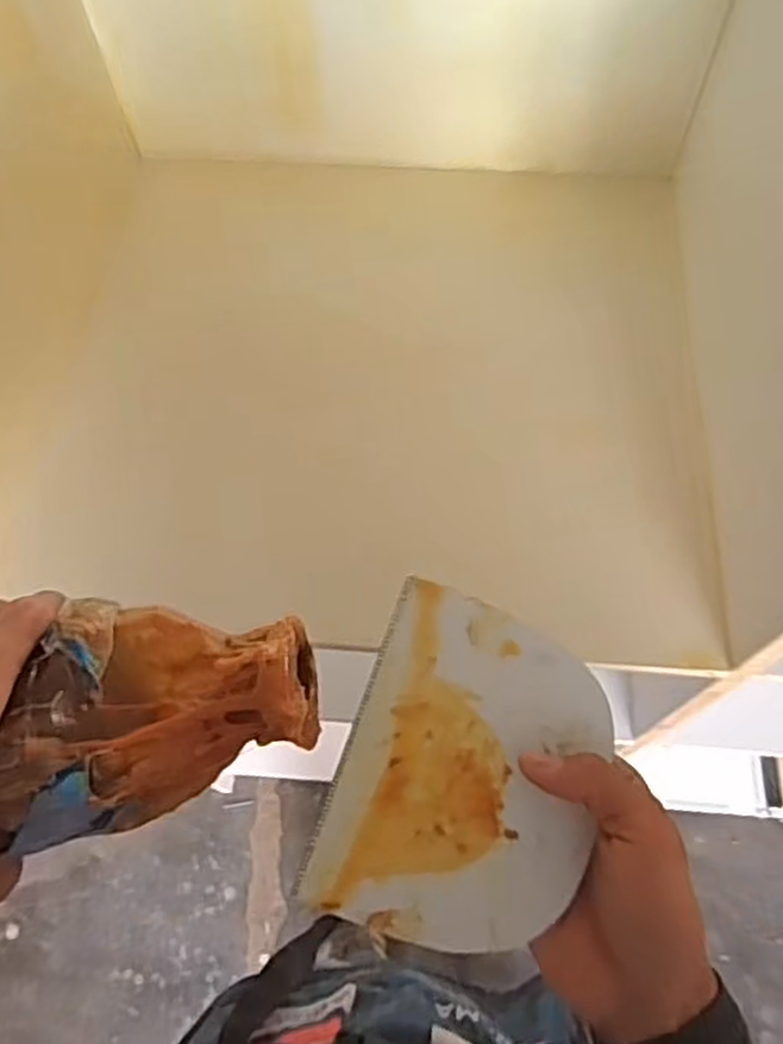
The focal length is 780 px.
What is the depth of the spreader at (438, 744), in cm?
35.8
